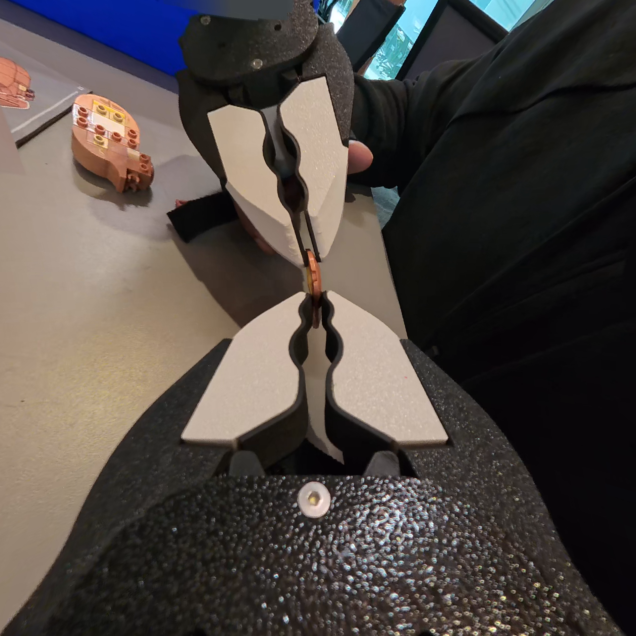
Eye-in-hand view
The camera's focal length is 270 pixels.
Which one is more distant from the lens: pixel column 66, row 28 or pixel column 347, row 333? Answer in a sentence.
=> Pixel column 66, row 28 is the more distant one.
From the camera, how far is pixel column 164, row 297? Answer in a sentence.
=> It's roughly 154 millimetres from the lens.
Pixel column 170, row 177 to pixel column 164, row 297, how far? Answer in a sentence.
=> I get 109 millimetres.
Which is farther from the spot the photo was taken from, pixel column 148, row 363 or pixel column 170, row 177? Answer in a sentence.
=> Pixel column 170, row 177, it's more distant.
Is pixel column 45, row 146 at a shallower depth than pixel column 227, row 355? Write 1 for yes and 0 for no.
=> 0
